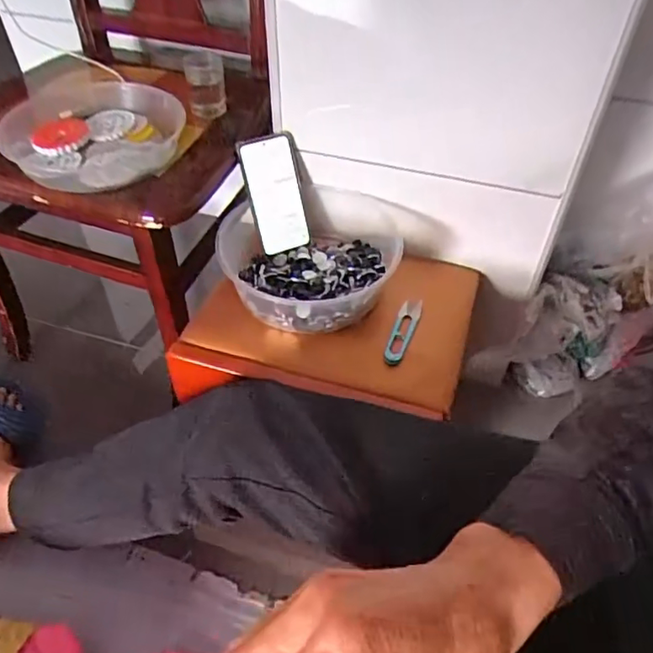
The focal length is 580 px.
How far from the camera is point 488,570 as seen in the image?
11.02 inches

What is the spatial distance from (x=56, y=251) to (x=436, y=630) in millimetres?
746

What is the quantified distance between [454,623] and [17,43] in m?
1.161

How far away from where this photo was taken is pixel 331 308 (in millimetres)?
689

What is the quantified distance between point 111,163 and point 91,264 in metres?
0.161

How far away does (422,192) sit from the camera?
0.774 m

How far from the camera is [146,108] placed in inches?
30.94

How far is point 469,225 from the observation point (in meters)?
0.800

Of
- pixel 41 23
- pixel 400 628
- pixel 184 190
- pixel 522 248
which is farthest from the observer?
pixel 41 23

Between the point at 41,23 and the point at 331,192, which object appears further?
the point at 41,23

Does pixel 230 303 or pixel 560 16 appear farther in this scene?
pixel 230 303

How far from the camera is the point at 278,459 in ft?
1.770

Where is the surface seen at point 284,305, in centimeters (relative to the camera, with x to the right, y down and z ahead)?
(-4.9, -2.4, 67.8)

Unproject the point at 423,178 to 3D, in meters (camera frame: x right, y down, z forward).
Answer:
(0.127, -0.193, 0.758)

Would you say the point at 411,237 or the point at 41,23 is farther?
the point at 41,23

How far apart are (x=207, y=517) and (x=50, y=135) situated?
1.668ft

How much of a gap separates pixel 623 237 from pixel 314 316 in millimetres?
529

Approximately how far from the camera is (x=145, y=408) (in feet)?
3.670

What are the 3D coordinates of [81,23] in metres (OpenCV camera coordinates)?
(-0.364, -0.449, 0.860)

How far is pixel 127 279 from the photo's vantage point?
79.7 cm

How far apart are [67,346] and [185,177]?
456 mm

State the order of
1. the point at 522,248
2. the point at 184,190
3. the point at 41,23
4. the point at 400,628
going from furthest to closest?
the point at 41,23
the point at 522,248
the point at 184,190
the point at 400,628

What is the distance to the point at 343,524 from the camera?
51.9 centimetres
